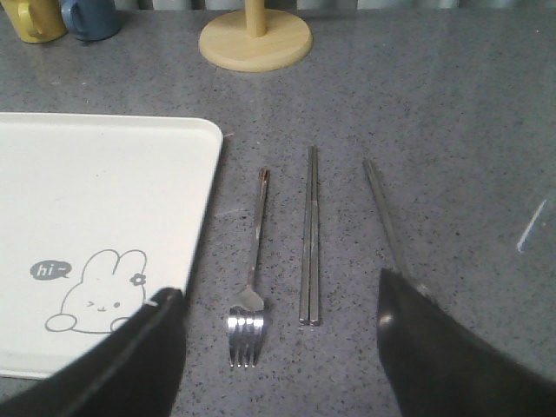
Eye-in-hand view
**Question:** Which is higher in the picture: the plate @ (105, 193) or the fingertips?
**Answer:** The plate @ (105, 193)

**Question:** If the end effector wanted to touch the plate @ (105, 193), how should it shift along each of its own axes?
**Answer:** 0.158 meters to the left / 0.061 meters down / 0.265 meters forward

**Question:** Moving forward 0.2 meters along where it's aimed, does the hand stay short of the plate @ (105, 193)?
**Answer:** Yes

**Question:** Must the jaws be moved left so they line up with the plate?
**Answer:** Yes

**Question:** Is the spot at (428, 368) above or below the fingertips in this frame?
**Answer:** Below

